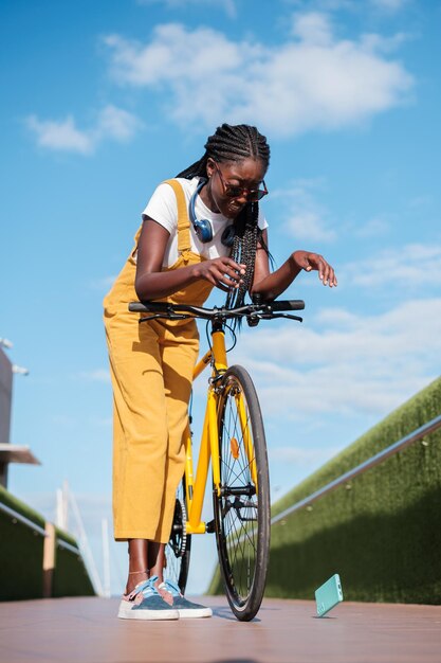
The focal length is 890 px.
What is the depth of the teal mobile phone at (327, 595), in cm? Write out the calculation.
Opposite edges: (337, 573), (319, 617)
Physical size across the line of sight ≈ 17.1 cm
Size in the image = √((337 − 319)² + (617 − 573)²) = 48 px
Depth = focal length × physical size / size in the image = 890 × 17.1 / 48 = 317.1 cm
